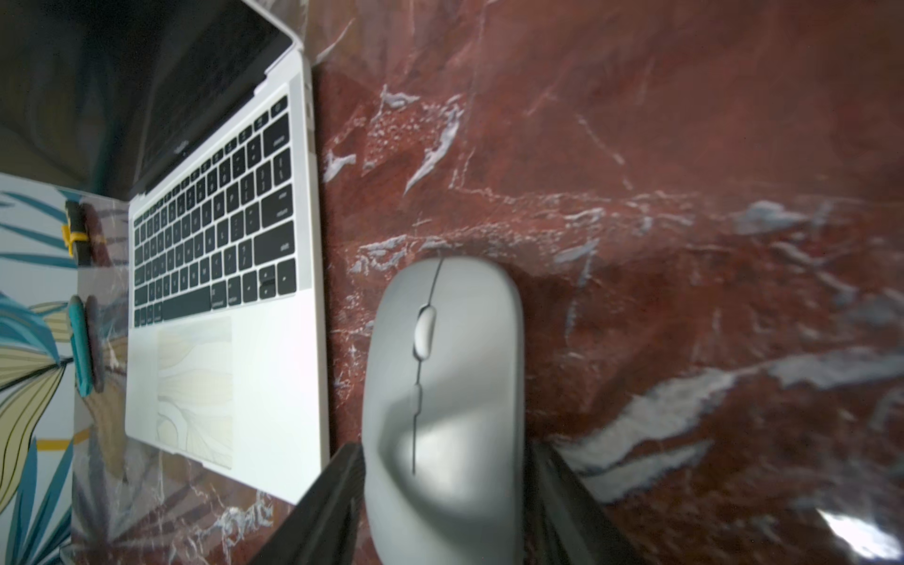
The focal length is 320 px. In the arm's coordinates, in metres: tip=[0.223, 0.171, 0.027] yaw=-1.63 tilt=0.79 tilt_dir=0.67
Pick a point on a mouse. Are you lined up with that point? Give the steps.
Mouse: at (443, 372)
Going straight down, the gripper lands at: (446, 459)
Gap right in the image ≈ 0.002 m
Gap up in the image ≈ 0.025 m
Image right, in the arm's axes = (cos(yaw), sin(yaw)) = (cos(-1.63), sin(-1.63)) = (-0.059, -0.998)
Image up, in the arm's axes = (-sin(yaw), cos(yaw)) = (0.998, -0.059)
Move = gap right × image right + gap up × image up = 0.002 × (-0.059, -0.998) + 0.025 × (0.998, -0.059) = (0.025, -0.003) m
New position = tip + move = (0.223, 0.171) + (0.025, -0.003) = (0.248, 0.168) m
Distance to move = √(0.025² + (-0.003)²) = 0.025 m
Lined up (within 0.02 m)? 0.025 ≥ 0.02, so no
